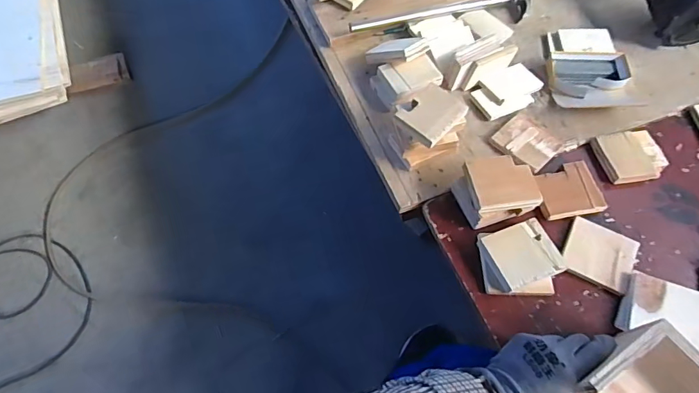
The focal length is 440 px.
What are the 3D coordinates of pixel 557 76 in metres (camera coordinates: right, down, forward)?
(0.360, -0.207, 0.797)

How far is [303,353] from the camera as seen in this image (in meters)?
1.219

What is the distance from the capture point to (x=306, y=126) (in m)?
1.624

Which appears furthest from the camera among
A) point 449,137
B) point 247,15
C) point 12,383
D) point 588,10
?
point 247,15

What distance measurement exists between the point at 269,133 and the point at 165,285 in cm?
68.0

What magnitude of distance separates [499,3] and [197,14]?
1.217 metres

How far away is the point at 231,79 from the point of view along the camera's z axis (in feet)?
5.706

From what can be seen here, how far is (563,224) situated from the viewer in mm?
663

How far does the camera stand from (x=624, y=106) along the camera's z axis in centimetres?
75.2

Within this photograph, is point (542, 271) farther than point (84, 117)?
No

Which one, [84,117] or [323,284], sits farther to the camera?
[84,117]

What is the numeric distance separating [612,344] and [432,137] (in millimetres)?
341

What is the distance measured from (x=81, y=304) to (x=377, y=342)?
850 millimetres

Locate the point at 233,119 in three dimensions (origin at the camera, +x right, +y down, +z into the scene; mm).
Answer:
(-433, -286, 1596)

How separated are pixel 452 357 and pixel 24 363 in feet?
3.668

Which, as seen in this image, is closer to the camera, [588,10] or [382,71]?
[382,71]

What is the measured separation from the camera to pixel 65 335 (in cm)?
114.1

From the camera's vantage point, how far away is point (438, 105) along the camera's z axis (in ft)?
2.221

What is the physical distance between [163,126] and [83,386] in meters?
0.857

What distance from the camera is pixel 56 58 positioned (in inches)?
50.06

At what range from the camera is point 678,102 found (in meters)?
0.793

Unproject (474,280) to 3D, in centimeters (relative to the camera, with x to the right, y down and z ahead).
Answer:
(17.4, 11.9, 62.7)

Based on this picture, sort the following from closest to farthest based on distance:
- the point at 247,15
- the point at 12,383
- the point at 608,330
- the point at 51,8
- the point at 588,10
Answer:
the point at 608,330 < the point at 588,10 < the point at 12,383 < the point at 51,8 < the point at 247,15
